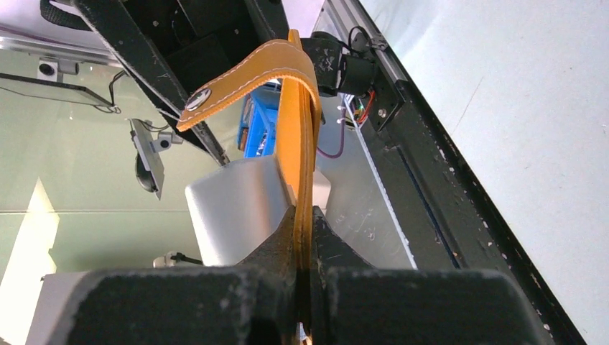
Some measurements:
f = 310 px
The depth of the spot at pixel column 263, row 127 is 830 mm.
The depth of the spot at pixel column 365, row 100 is 540 mm.
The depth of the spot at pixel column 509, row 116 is 317 mm.
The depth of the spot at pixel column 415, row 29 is 450 mm.
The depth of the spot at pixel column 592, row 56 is 256 mm.
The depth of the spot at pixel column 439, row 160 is 395 mm.
